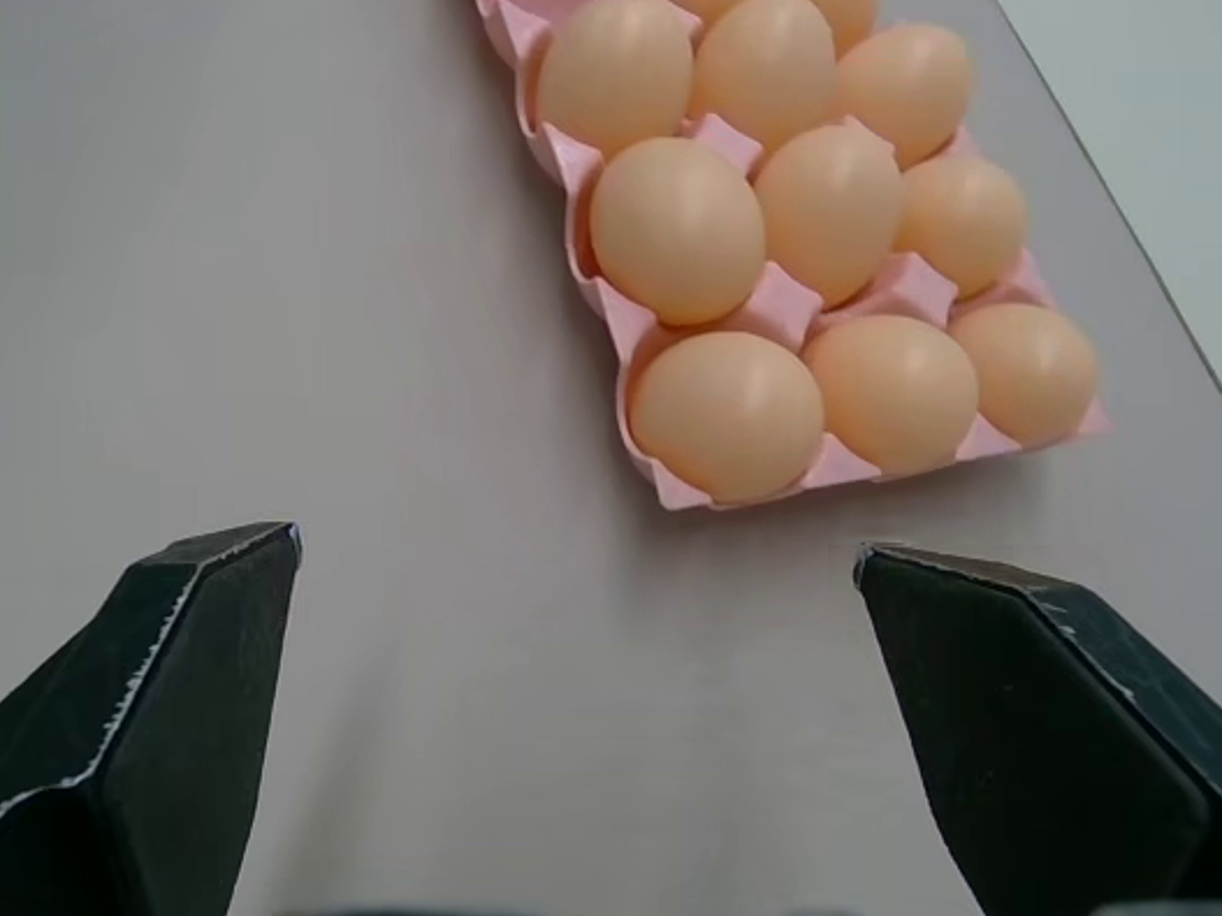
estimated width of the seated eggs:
5 centimeters
